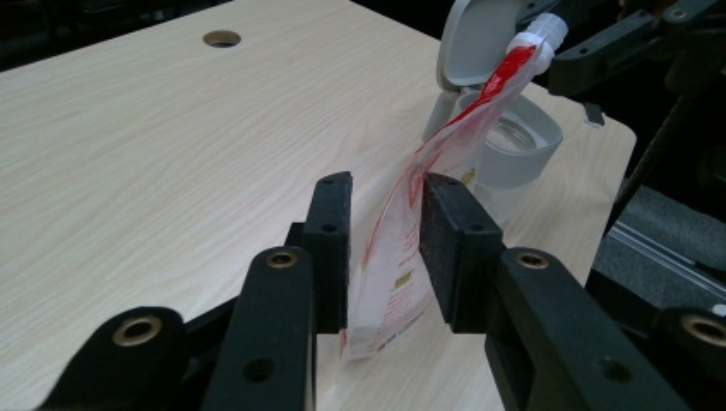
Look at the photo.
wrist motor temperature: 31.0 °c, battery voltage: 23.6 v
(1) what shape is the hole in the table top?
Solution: round
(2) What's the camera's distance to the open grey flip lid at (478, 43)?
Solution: 28.2 cm
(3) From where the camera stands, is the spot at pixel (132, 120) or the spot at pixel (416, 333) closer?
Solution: The spot at pixel (416, 333)
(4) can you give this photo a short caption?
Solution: a robot's grippers hold a red and white pouch by a grey container on a wooden table.
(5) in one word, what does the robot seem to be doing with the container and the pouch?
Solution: pouring
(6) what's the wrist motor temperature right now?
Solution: 31.0 °c
